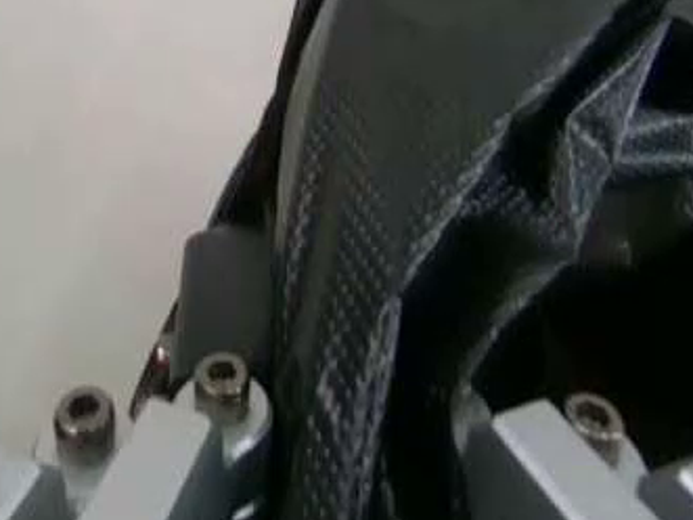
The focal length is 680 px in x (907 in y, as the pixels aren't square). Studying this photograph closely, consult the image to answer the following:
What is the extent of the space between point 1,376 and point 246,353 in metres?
0.420

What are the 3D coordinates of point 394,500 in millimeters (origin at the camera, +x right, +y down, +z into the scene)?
(6, 23, 92)

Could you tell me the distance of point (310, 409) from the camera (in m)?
0.090

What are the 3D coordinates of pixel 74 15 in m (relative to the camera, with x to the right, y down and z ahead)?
(-0.152, -0.103, 0.357)

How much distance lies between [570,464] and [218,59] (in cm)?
33.9

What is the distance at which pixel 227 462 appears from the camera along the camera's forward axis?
88 millimetres

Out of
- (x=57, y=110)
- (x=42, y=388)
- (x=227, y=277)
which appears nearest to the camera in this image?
(x=227, y=277)

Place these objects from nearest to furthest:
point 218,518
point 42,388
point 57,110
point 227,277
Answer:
point 218,518 < point 227,277 < point 57,110 < point 42,388

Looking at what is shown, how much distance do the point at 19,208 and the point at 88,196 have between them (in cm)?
4.4

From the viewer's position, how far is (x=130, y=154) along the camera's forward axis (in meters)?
0.401

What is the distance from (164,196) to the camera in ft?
1.373

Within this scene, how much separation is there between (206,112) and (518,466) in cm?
34.5

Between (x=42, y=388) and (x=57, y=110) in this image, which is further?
(x=42, y=388)

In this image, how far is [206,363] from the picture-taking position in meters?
0.095

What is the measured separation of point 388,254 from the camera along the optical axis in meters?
0.093

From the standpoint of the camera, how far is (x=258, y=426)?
91 millimetres

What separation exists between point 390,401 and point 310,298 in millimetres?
15

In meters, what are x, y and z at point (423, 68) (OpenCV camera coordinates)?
(0.011, -0.021, 0.103)

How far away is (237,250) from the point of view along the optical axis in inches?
4.46

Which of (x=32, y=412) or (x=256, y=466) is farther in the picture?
(x=32, y=412)

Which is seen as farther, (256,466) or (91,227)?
(91,227)

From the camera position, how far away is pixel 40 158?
0.388 m

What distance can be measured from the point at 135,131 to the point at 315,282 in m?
0.331
